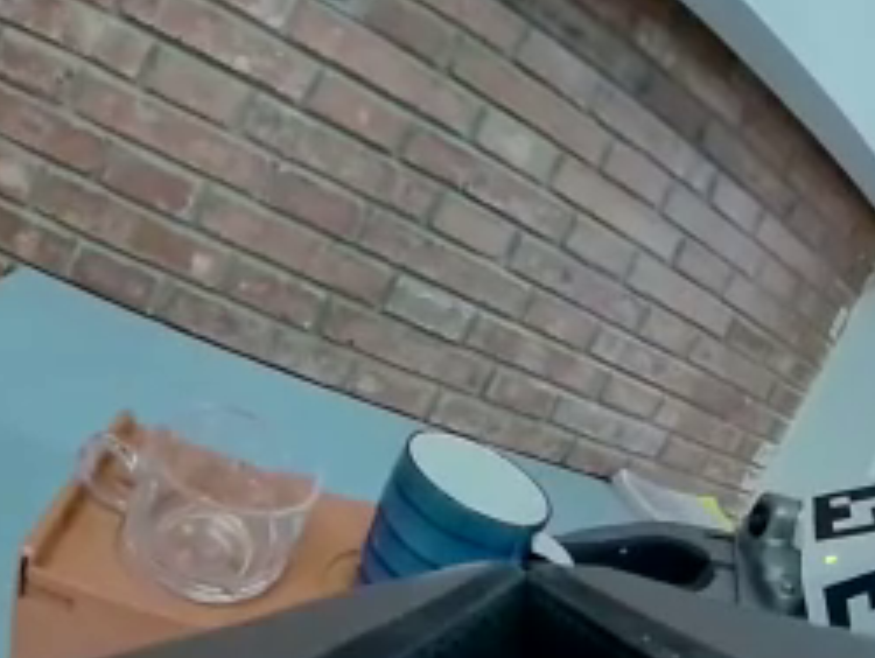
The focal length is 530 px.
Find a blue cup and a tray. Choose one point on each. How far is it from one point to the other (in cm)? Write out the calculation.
Blue cup: at (456, 502), depth ≈ 20.9 cm
Tray: at (85, 607), depth ≈ 15.8 cm
Gap across the image ≈ 14.8 cm
Depth gap = 20.9 - 15.8 = 5.1 cm
Distance = √(gap across the image² + depth gap²) = √(14.8² + 5.1²) = 15.7 cm
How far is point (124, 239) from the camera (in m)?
0.510
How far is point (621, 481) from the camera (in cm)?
81.6
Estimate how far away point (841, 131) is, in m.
0.688
